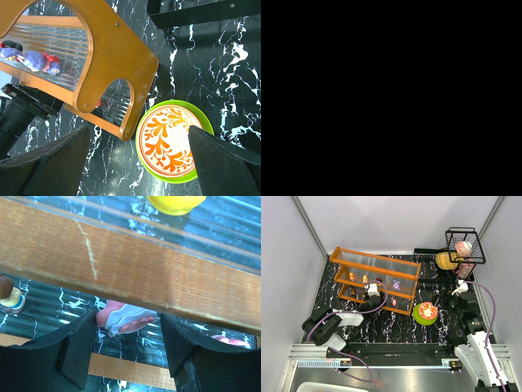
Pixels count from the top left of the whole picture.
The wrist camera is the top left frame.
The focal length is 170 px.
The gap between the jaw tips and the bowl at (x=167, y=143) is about 7.1 inches.
